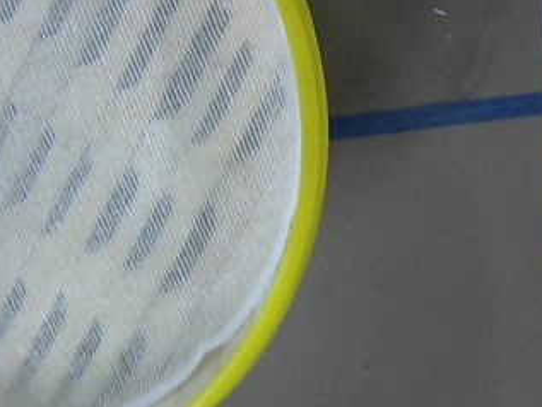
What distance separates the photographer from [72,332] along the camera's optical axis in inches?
10.32

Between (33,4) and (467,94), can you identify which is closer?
(33,4)

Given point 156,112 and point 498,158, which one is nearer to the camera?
point 156,112

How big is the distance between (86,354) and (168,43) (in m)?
0.105

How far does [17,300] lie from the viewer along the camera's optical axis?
26.0cm

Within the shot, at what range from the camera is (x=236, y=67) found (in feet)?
0.767

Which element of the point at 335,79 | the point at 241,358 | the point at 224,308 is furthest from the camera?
the point at 335,79

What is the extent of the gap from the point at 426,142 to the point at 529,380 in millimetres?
121

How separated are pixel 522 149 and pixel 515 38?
4.7cm

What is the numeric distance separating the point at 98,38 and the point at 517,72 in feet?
0.576

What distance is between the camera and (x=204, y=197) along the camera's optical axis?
247mm

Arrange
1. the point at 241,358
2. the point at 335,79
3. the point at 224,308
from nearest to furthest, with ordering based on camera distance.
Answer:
1. the point at 241,358
2. the point at 224,308
3. the point at 335,79

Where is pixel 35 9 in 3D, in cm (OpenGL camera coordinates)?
(-7.0, 5.7, -23.1)

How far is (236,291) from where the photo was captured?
25.5 cm

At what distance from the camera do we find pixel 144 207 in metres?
0.249

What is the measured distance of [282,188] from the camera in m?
0.245

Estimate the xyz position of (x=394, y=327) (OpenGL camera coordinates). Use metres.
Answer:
(0.055, -0.055, -0.355)

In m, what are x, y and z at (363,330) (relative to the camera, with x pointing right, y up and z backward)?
(0.041, -0.056, -0.356)

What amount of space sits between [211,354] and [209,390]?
0.029 m

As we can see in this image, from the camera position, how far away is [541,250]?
13.47 inches

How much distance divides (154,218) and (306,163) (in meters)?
0.066

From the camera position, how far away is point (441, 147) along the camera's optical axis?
1.082 ft
